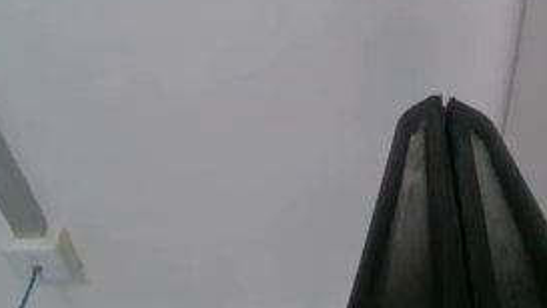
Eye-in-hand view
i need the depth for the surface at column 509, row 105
The camera is 60.3 cm from the surface at column 509, row 105.

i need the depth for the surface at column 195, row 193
The camera is 71.5 cm from the surface at column 195, row 193.

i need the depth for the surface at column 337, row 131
The camera is 64.7 cm from the surface at column 337, row 131.

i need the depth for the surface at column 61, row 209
The camera is 73.9 cm from the surface at column 61, row 209.

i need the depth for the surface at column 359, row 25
The camera is 57.1 cm from the surface at column 359, row 25.

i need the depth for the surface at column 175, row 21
The camera is 58.3 cm from the surface at column 175, row 21.

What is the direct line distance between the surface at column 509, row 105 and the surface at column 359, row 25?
They're about 16.7 cm apart.

